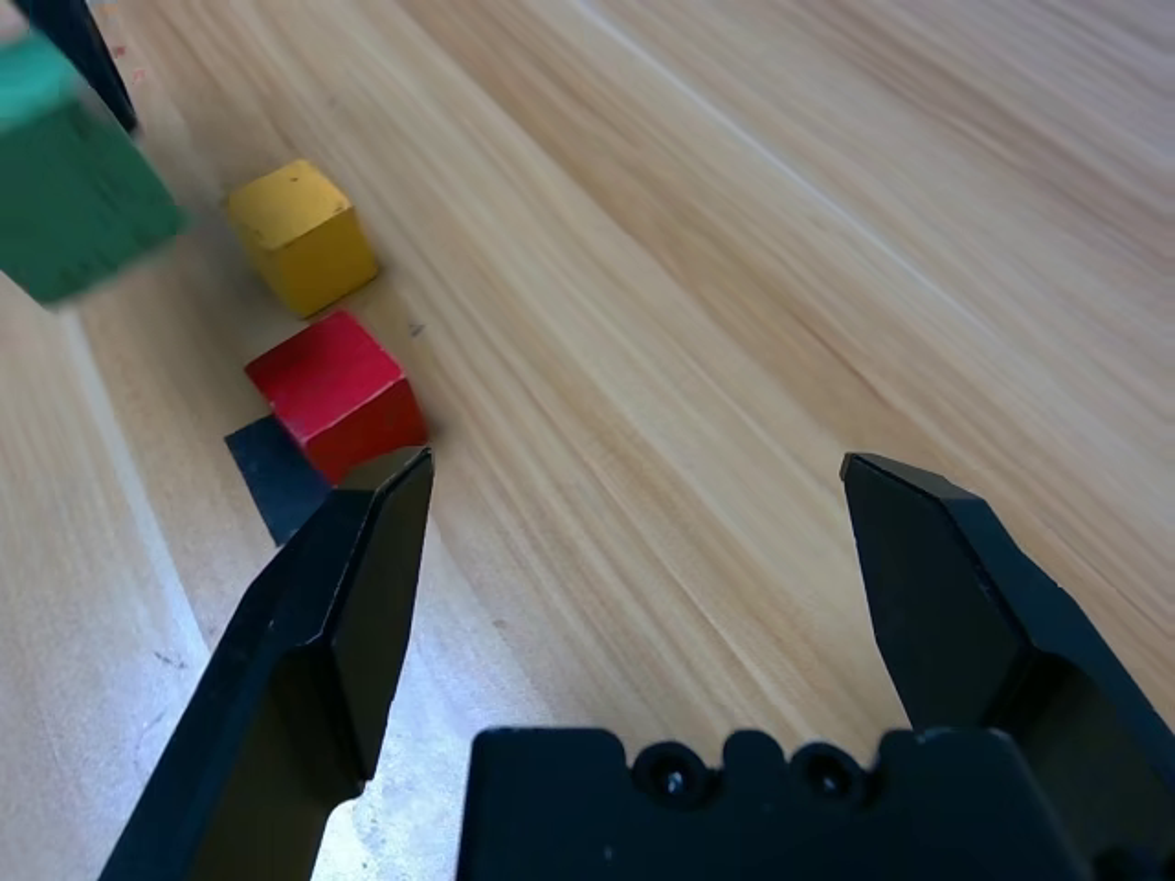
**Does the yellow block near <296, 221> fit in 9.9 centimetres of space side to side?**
Yes

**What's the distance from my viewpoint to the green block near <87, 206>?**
16.3 centimetres

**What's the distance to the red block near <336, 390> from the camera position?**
23.0 centimetres

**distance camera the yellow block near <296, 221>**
27.9 centimetres

